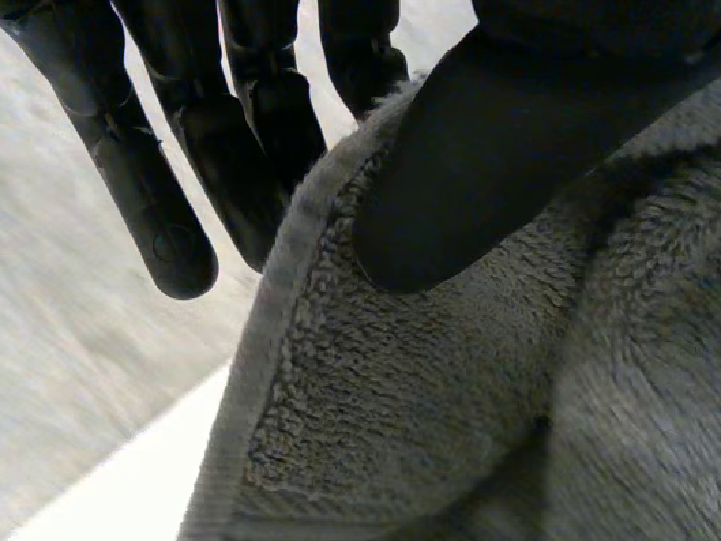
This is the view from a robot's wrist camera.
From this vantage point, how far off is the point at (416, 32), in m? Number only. 0.922
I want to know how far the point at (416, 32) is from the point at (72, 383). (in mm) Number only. 759
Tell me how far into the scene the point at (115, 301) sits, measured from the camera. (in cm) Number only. 57.8
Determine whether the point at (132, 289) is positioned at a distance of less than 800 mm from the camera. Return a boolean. True
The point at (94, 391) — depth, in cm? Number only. 55.4
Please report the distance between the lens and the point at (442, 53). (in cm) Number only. 95.5
